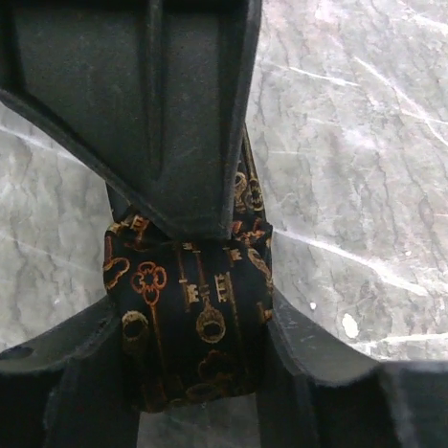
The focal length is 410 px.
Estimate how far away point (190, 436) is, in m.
0.140
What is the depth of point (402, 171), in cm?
17.2
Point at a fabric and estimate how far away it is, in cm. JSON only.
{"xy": [190, 287], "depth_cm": 10.9}
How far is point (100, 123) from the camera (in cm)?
9.5
